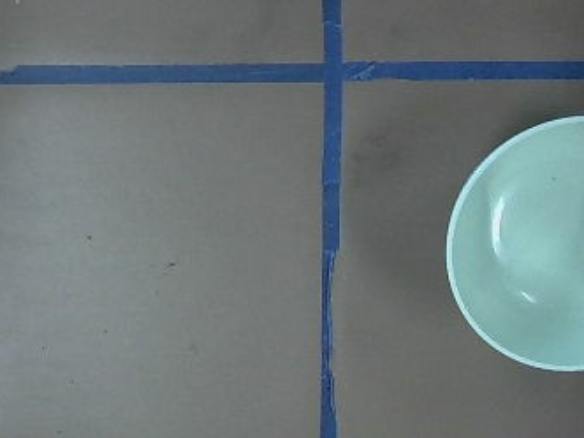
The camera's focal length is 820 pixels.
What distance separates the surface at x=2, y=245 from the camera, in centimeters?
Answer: 47.5 centimeters from the camera.
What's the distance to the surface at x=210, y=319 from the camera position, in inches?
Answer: Somewhere near 19.0 inches.
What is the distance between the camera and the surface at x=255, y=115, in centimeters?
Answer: Somewhere near 45.7 centimeters.
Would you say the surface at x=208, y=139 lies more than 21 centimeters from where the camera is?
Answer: yes
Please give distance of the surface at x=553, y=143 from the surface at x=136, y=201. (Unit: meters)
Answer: I get 0.234 meters.
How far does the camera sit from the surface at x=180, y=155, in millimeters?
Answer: Maybe 463 millimeters.
